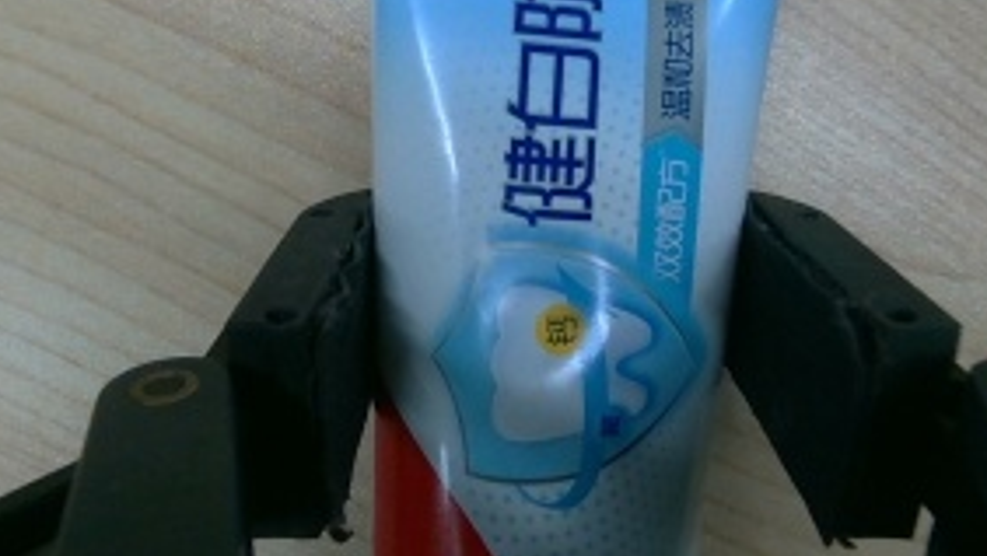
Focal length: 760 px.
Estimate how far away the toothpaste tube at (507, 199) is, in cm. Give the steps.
Real size ≈ 3.8 cm
Endpoints: (376, 199), (740, 199)
Size in the image = 740 - 376 = 364 px
Distance = focal length · real size / size in the image = 760 · 3.8 / 364 = 7.9 cm
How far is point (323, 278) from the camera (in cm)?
7.2
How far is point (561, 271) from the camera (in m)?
0.074
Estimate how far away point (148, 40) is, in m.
0.106
